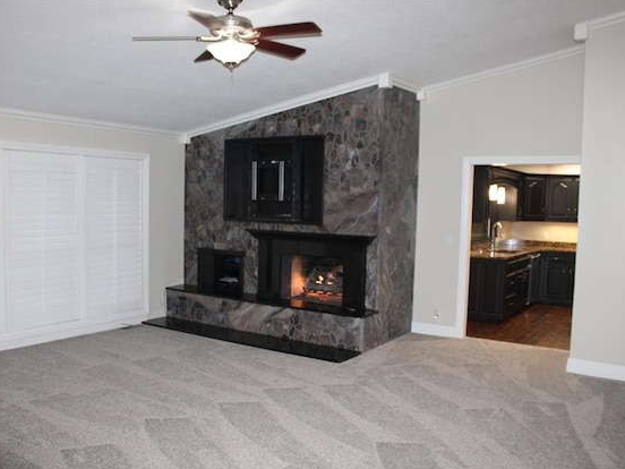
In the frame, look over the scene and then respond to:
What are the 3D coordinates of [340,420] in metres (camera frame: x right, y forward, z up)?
(0.19, 4.01, -1.30)

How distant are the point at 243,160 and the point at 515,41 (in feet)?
10.6

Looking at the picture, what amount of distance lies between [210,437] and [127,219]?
3655 mm

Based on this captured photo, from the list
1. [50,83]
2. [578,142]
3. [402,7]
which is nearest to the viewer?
[402,7]

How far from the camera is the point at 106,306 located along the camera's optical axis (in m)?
6.48

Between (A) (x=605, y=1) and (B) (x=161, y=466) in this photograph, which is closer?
(B) (x=161, y=466)

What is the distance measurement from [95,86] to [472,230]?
509cm

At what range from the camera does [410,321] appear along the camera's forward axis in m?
6.70

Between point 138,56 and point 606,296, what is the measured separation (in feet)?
14.3

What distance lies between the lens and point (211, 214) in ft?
23.5

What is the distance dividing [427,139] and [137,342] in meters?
3.89

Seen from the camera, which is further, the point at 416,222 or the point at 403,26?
the point at 416,222

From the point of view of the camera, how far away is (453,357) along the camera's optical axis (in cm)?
566

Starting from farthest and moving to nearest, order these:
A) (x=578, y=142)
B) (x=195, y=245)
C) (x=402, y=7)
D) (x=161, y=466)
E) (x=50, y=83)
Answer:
(x=195, y=245) → (x=578, y=142) → (x=50, y=83) → (x=402, y=7) → (x=161, y=466)

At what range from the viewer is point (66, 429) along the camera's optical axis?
3.74 m

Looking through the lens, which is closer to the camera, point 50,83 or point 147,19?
point 147,19

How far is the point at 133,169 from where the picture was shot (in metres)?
6.69

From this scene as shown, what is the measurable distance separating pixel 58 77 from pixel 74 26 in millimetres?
1076

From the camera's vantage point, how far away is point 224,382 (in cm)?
477

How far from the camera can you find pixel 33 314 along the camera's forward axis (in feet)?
18.8

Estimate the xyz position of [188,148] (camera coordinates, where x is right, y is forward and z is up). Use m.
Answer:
(-1.59, 7.34, 1.10)

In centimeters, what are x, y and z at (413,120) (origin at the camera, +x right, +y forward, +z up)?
(113, 648, 128)

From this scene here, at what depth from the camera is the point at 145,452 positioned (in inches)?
136
